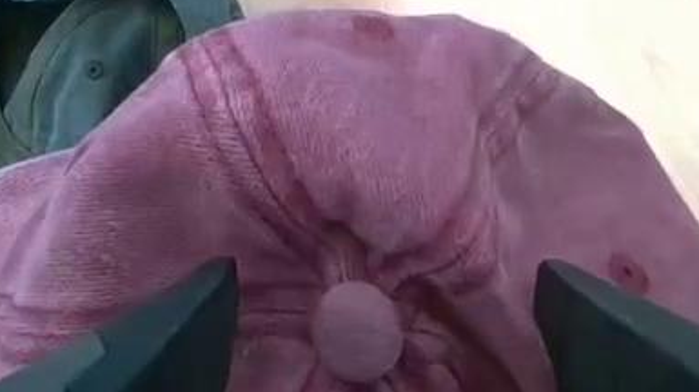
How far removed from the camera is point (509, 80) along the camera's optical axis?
0.13 metres

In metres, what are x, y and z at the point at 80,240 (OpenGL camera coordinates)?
(-0.051, -0.009, -0.112)

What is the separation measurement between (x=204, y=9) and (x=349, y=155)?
0.17 metres

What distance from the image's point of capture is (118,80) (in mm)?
288

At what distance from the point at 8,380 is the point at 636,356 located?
0.08 metres

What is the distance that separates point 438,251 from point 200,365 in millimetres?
48

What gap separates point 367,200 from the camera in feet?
0.35

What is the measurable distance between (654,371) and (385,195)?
5.1 centimetres

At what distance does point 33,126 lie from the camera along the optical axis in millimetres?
305

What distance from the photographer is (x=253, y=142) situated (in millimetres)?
110

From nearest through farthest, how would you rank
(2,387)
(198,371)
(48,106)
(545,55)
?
(2,387), (198,371), (545,55), (48,106)

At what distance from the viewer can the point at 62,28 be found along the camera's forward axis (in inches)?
12.08

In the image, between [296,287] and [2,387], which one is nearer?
[2,387]

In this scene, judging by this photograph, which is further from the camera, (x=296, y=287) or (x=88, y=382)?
(x=296, y=287)

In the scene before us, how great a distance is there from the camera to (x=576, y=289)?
0.09m

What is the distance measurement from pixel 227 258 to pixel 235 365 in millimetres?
21

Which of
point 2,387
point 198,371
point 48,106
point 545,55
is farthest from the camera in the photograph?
point 48,106

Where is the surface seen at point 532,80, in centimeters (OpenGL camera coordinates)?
(4.0, 2.5, -13.0)

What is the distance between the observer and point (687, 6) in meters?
0.25

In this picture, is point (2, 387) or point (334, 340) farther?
point (334, 340)

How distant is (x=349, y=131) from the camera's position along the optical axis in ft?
0.36

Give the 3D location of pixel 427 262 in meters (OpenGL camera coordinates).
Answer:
(0.014, -0.012, -0.111)

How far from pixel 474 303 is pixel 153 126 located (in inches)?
2.72
